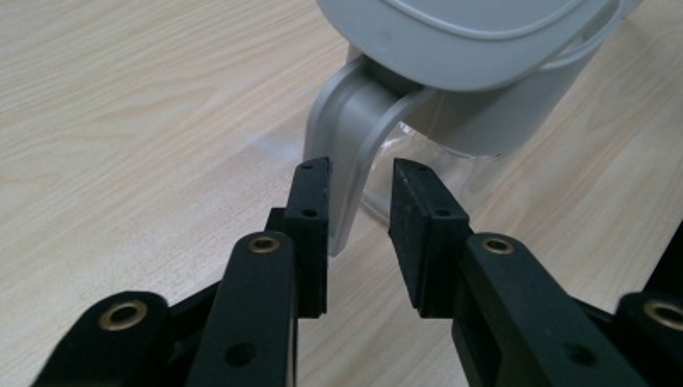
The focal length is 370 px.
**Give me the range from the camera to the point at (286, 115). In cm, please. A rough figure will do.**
22 centimetres from the camera.

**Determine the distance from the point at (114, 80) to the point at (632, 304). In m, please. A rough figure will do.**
I'd say 0.26 metres.

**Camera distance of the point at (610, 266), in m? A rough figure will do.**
The point at (610, 266) sits about 0.18 metres away.

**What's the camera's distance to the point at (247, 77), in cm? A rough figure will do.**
Looks like 23 centimetres.

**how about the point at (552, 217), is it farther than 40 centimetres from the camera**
No

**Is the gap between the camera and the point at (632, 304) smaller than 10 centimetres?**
Yes

